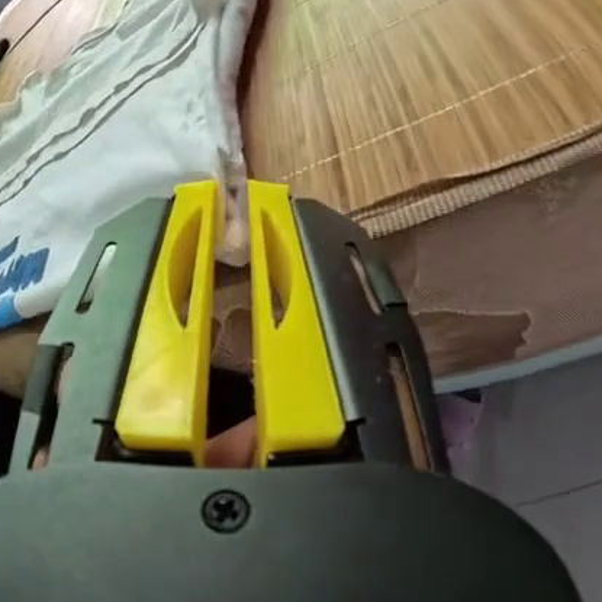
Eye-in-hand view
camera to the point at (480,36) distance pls The range from the camera to the point at (480,36) is 18.5 centimetres.
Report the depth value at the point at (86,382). From the viewpoint of this photo, the point at (86,382) is 6.7 centimetres away.
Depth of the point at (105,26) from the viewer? In camera coordinates, the point at (105,26) has a depth of 45.4 centimetres.
